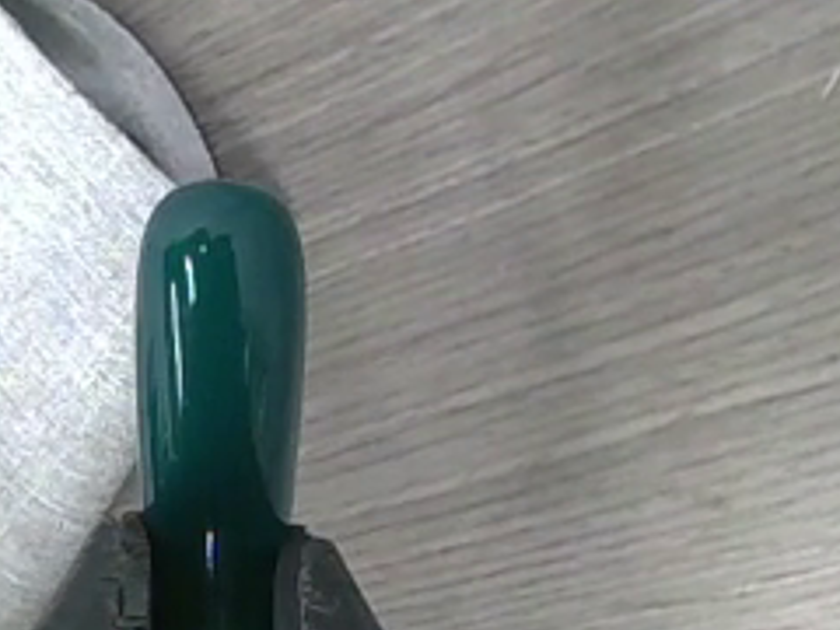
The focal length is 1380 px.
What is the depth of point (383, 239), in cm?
25.6
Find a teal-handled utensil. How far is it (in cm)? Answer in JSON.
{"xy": [222, 250], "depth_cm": 12.7}
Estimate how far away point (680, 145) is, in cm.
22.5
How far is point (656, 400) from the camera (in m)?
0.236
